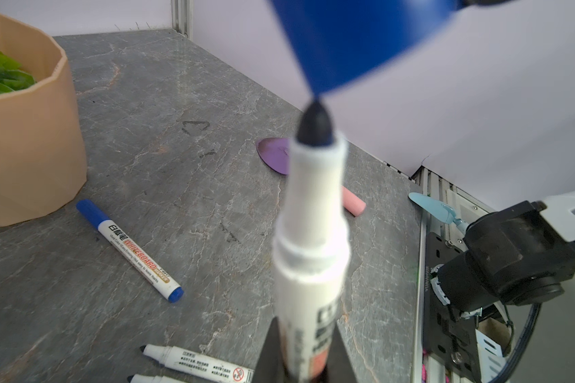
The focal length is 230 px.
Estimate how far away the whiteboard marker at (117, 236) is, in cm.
22.8
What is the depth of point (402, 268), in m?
0.336
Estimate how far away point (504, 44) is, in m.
0.399
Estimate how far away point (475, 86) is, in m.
0.446
